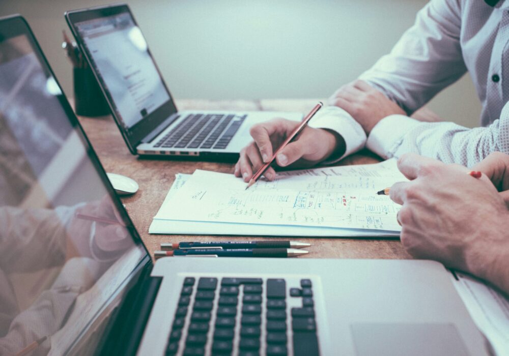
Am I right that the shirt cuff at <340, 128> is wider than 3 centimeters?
Yep
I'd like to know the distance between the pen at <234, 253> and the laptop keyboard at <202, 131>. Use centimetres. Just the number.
30.2
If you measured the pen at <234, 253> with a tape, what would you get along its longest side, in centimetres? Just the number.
13.7
